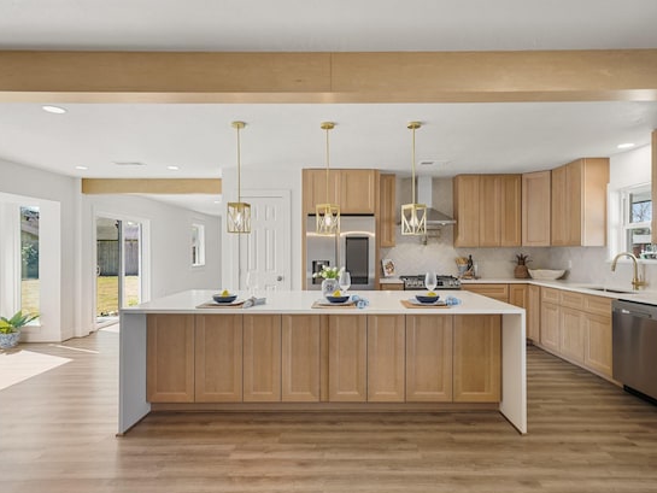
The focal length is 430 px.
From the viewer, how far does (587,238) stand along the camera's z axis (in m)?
4.79

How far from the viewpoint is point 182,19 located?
204 cm

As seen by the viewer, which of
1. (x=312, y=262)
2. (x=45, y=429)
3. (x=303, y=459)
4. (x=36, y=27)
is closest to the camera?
(x=36, y=27)

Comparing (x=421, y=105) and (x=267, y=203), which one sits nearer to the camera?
(x=421, y=105)

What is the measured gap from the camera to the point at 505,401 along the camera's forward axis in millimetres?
3103

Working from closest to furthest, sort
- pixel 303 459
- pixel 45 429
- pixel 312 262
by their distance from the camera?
1. pixel 303 459
2. pixel 45 429
3. pixel 312 262

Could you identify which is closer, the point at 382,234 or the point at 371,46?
the point at 371,46

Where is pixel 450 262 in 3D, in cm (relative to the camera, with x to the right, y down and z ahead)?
(175, 23, 612)

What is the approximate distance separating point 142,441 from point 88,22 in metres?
2.44

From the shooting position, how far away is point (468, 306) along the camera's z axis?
302 cm

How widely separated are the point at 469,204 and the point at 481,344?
3025 millimetres

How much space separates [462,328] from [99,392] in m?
3.10

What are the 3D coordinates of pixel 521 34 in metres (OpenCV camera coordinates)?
(0.97, -1.07, 2.13)

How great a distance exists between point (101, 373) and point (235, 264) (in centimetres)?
193

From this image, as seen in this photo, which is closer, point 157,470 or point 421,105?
point 157,470

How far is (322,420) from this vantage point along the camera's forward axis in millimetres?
3096

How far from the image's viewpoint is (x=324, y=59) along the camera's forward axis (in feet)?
7.66

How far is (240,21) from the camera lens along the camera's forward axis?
205 centimetres

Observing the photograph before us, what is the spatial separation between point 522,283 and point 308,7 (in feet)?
15.2

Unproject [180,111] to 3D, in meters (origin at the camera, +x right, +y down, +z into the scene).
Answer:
(-1.13, -1.03, 3.31)

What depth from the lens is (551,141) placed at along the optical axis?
13.4ft

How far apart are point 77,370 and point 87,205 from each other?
2862mm

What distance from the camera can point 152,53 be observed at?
2.35 meters
